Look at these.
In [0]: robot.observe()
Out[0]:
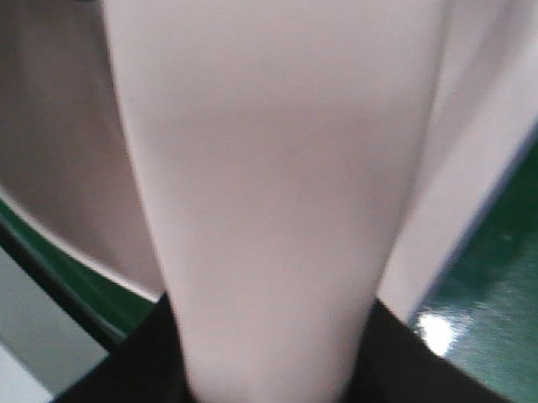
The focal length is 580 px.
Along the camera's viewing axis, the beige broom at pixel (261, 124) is 0.075 meters out.
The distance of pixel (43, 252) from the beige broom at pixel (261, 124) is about 0.179 meters.
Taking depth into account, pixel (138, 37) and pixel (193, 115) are 0.012 meters apart.
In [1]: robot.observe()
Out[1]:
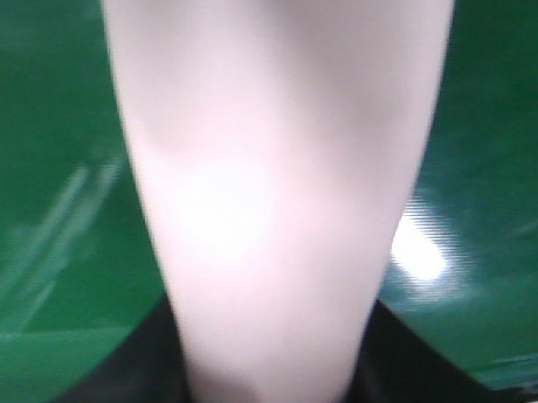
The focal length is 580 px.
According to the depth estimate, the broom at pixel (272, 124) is 0.071 meters from the camera.
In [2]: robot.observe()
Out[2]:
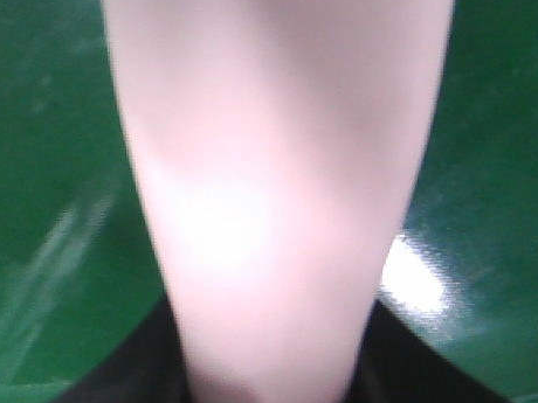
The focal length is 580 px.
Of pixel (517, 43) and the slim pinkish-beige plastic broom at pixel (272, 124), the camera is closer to the slim pinkish-beige plastic broom at pixel (272, 124).
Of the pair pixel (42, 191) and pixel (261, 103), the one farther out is pixel (42, 191).
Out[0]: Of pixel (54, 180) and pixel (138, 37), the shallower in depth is pixel (138, 37).
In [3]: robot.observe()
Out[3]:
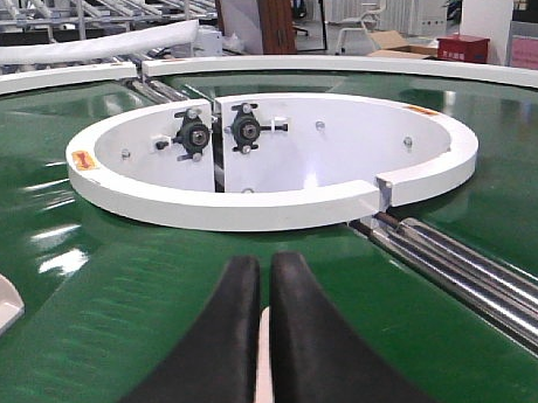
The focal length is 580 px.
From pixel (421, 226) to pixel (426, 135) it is 0.350 meters.
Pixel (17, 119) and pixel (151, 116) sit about 0.310 meters from each other.
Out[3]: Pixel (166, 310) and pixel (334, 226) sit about 0.245 meters from each other.
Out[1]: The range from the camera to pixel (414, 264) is 0.177 meters.
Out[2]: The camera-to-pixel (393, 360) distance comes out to 0.079 meters.
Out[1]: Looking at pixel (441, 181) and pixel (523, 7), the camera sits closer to pixel (523, 7).
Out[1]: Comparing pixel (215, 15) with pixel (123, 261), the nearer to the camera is pixel (215, 15).
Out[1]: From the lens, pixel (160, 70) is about 0.072 meters away.
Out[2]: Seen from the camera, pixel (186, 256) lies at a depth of 0.081 meters.
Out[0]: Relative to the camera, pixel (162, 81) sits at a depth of 0.073 meters.
